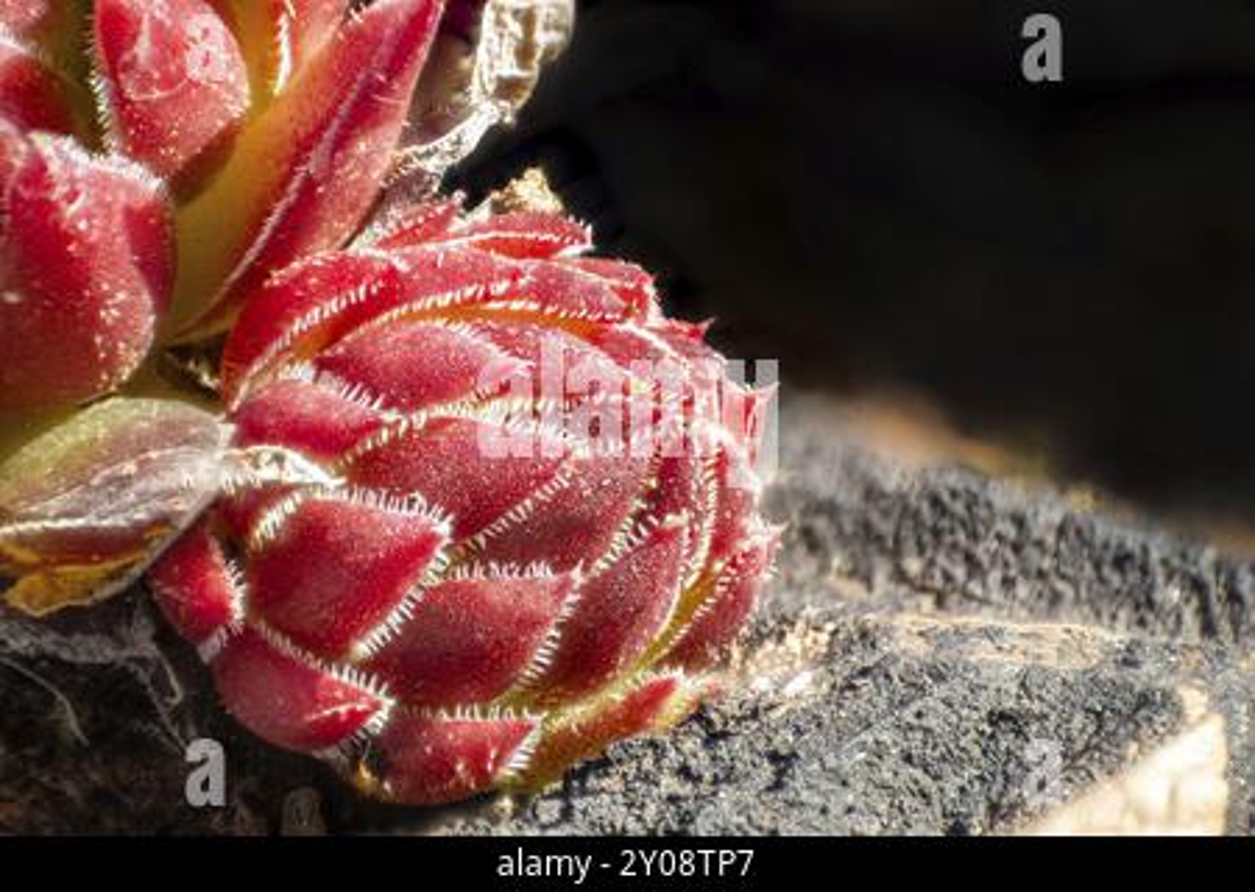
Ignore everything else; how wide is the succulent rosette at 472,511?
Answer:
2.3 cm
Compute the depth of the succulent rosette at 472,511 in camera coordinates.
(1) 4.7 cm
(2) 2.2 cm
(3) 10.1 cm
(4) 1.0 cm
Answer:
(3)
